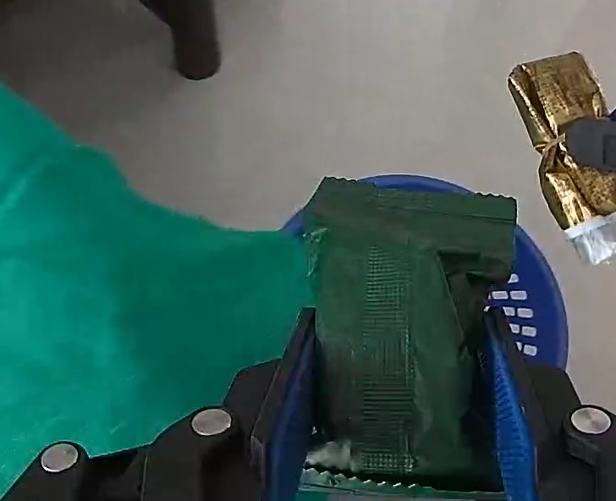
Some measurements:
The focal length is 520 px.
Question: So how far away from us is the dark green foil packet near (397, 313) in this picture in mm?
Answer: 108

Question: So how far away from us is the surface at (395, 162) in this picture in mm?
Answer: 738

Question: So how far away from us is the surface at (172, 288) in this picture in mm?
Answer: 174

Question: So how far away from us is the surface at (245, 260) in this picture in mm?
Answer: 216

